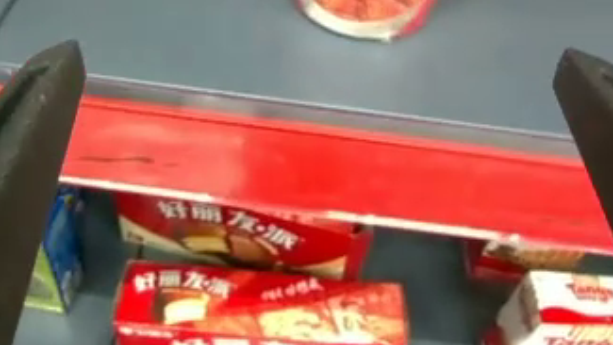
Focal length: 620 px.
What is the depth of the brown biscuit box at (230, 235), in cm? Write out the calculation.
True span ≈ 24.7 cm
Opposite edges: (122, 222), (365, 253)
Apparent span = √((365 − 122)² + (253 − 222)²) = 245 px
Distance from the camera = focal length × true span ÷ apparent span = 620 × 24.7 ÷ 245 = 62.5 cm
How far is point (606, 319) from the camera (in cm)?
50.8
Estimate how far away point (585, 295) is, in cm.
52.1
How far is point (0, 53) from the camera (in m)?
0.270
